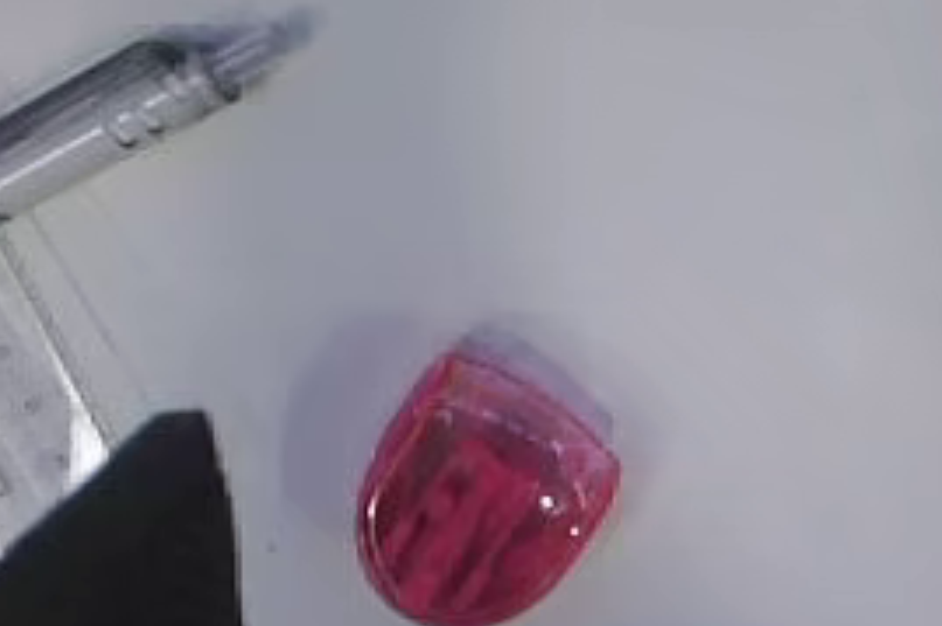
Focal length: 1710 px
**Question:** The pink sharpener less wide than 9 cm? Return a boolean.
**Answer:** true

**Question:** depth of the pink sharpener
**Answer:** 27.9 cm

